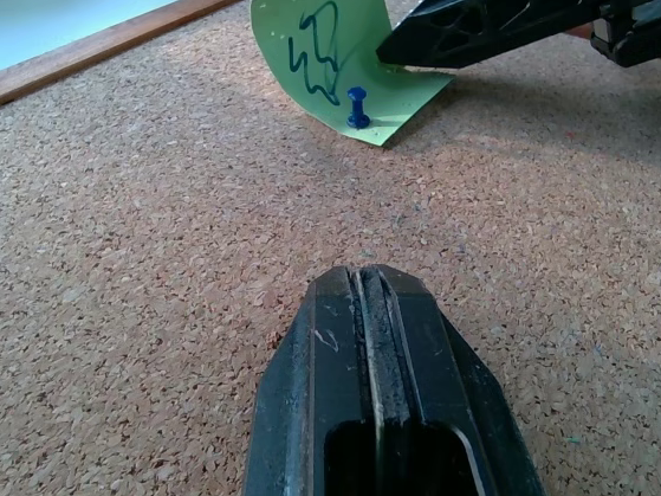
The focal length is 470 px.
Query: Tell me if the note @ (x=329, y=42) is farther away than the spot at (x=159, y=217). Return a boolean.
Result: true
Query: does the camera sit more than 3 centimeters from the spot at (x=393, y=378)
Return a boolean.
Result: true
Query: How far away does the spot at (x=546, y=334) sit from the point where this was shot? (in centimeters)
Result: 10.6 centimeters.
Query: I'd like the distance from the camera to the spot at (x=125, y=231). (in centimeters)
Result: I'd say 12.1 centimeters.
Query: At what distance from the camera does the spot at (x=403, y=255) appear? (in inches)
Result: Around 4.7 inches.
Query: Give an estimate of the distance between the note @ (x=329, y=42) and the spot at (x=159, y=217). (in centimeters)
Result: I get 8.7 centimeters.
